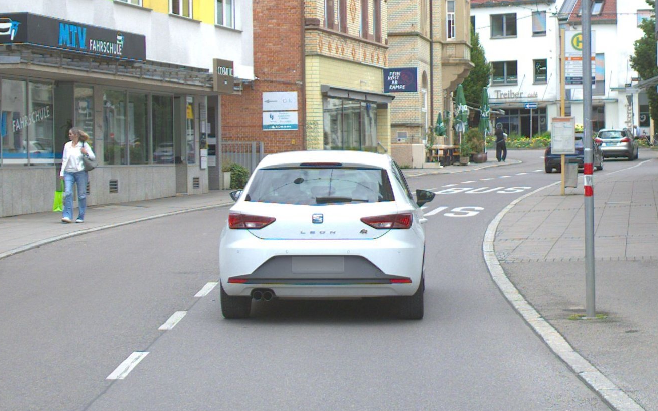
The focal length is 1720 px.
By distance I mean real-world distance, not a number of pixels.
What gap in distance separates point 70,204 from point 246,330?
1789 centimetres

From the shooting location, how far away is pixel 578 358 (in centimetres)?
1226

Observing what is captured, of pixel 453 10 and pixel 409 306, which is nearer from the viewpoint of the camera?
pixel 409 306

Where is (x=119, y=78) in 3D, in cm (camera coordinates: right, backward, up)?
(-434, -3582, 263)

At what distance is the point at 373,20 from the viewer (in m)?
61.6

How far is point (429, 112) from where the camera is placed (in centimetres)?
7174

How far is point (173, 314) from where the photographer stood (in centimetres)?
1548

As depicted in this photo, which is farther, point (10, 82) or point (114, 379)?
point (10, 82)

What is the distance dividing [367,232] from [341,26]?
43.7 meters

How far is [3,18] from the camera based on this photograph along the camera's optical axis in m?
31.8

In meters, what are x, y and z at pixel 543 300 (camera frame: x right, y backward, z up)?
(2.02, -16.18, -0.89)

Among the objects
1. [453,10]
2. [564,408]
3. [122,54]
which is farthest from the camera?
[453,10]

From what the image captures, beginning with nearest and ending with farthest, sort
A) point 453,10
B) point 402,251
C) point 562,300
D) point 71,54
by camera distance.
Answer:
point 402,251 < point 562,300 < point 71,54 < point 453,10

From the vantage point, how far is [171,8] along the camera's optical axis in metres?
41.5

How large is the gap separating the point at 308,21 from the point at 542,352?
44.4 metres

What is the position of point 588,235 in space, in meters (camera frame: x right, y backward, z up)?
(3.98, -26.38, -0.45)

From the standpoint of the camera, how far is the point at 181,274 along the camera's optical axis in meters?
19.9

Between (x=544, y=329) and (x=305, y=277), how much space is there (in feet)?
6.65

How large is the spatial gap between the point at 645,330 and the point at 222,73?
29536mm

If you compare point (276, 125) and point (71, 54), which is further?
point (276, 125)

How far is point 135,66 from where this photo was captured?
1431 inches

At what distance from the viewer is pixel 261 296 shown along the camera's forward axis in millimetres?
13813

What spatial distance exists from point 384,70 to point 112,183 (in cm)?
2603
